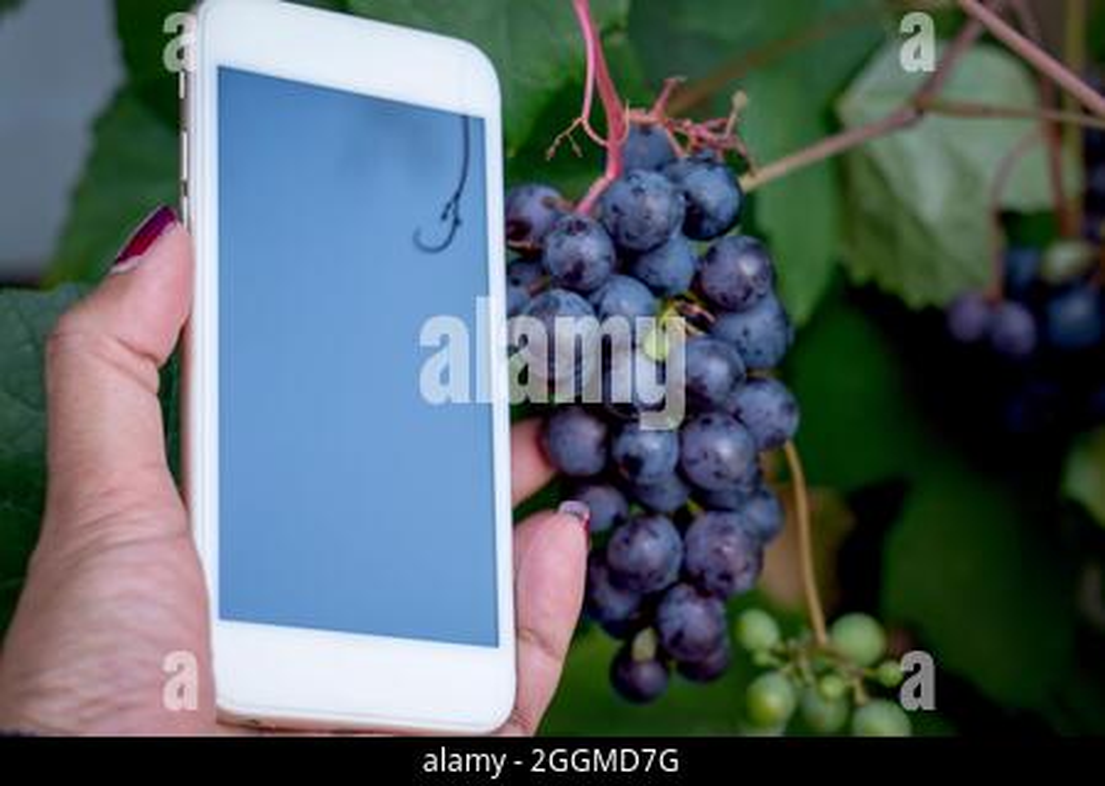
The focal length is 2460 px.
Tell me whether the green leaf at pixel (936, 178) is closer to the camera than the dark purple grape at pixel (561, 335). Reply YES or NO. NO
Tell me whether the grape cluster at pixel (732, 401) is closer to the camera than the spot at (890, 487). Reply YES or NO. YES
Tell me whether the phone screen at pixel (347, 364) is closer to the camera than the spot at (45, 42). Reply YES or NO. YES
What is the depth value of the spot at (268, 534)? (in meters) roughly 0.482 meters
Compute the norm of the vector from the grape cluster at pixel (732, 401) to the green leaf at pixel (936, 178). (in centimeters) roughly 14.6 centimeters
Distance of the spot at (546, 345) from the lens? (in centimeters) roughly 47.1 centimeters
